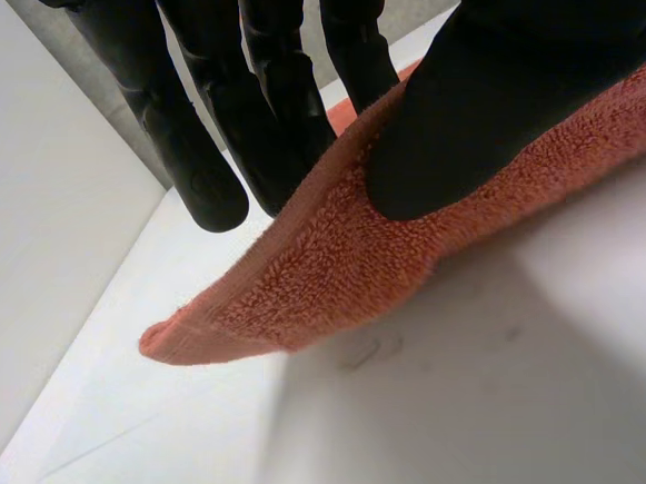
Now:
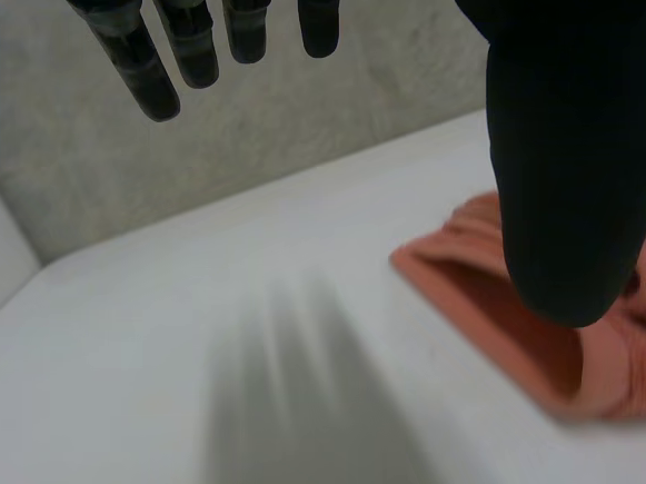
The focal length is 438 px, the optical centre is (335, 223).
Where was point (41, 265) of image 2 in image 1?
[166, 189]
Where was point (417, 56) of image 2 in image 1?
out of view
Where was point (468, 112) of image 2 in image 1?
out of view
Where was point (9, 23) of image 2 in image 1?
out of view
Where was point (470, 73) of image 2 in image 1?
out of view
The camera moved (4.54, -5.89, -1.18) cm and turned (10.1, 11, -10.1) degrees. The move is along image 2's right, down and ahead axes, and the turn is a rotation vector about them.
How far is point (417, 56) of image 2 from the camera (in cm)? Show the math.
Same point in image 1: out of view, so can't triangulate
Depth ≈ 70.0 cm
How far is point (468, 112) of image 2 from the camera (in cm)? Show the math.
Same point in image 1: out of view, so can't triangulate
Depth ≈ 74.9 cm
